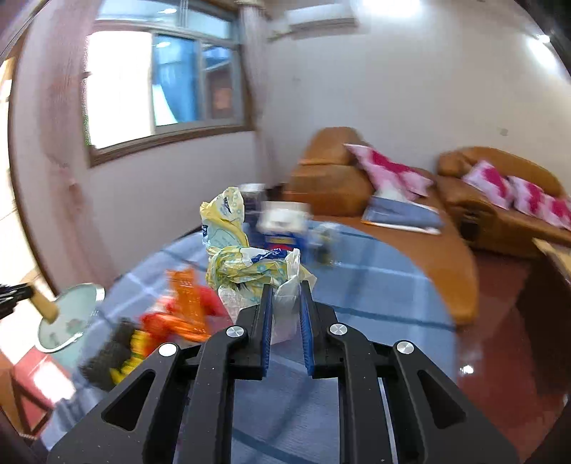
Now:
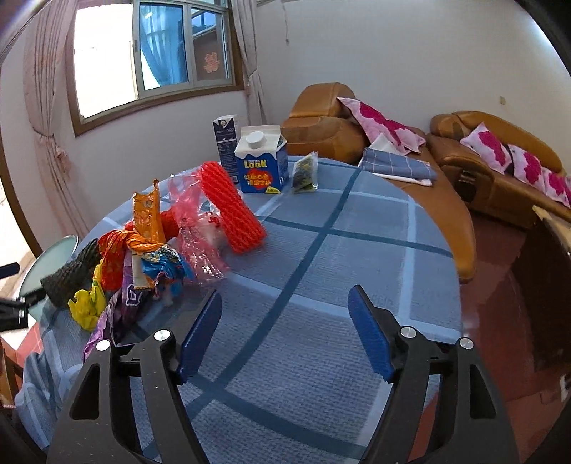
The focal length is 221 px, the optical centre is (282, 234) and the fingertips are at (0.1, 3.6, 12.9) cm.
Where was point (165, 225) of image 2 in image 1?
[205, 306]
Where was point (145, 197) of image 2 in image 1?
[182, 275]
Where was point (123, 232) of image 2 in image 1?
[169, 316]
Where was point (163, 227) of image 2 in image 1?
[202, 308]
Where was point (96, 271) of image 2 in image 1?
[135, 344]
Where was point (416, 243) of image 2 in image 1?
[425, 322]
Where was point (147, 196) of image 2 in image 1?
[184, 273]
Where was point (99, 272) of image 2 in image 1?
[138, 345]
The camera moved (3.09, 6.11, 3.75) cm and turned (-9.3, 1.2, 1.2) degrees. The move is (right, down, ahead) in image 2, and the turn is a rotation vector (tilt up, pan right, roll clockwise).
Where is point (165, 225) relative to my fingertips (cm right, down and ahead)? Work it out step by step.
Same point in image 1: (205, 306)
Lens distortion: too large to triangulate
Depth ≈ 22.1 cm
Right of the camera ≈ -13.0 cm
Down from the camera ≈ -1.0 cm
From the fingertips = (right, down, depth) - fingertips = (-13.0, -1.0, 22.1) - (0.1, 3.6, 12.9) = (-13.1, -4.6, 9.2) cm
Is that point where the fingertips would close? no
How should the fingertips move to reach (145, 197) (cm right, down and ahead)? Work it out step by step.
Same point in image 1: (182, 275)
Lens distortion: too large to triangulate
Depth ≈ 22.9 cm
Right of the camera ≈ -16.7 cm
Down from the camera ≈ -4.5 cm
From the fingertips = (right, down, depth) - fingertips = (-16.7, -4.5, 22.9) - (0.1, 3.6, 12.9) = (-16.8, -8.1, 10.0) cm
Is that point where the fingertips would close? no
